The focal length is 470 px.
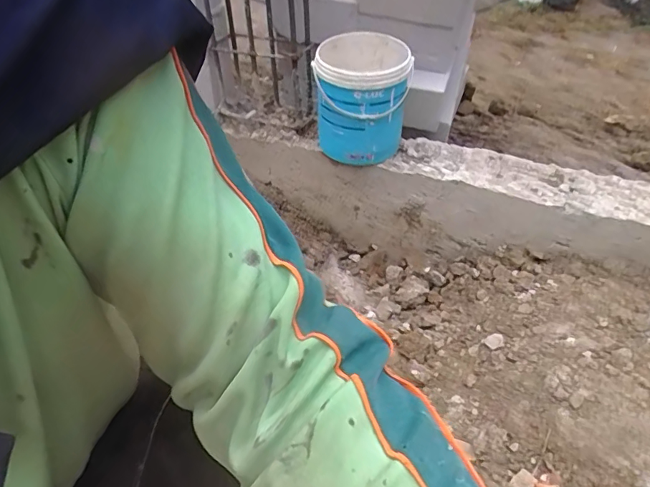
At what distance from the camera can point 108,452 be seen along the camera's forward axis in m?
0.361

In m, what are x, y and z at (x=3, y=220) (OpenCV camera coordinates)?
(-0.127, -0.009, 0.185)

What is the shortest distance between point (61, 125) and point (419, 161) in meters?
0.814

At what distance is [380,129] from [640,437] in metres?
0.629

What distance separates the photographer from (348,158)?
3.002 ft

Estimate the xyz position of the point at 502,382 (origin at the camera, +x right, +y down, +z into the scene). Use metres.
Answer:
(0.291, 0.228, 0.768)

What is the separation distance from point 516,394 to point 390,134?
0.509 meters

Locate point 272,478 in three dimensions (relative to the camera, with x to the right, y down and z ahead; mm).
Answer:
(-24, 106, 212)

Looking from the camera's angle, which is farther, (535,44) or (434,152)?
(535,44)

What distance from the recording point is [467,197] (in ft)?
2.966

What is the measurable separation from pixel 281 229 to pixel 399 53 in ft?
2.414

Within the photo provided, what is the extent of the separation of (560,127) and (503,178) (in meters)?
0.833

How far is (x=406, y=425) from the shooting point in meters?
0.217

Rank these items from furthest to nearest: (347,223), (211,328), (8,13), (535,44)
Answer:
(535,44) > (347,223) > (211,328) > (8,13)

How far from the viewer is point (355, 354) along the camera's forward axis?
23.7 cm

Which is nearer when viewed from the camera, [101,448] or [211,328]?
[211,328]

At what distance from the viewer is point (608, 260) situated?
2.883ft

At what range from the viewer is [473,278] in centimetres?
92.6

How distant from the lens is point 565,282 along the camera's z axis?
34.34 inches

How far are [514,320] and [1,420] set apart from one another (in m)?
0.787

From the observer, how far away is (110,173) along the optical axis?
197 millimetres

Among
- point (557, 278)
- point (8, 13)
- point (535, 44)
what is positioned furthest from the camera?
point (535, 44)

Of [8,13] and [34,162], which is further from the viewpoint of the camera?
[34,162]
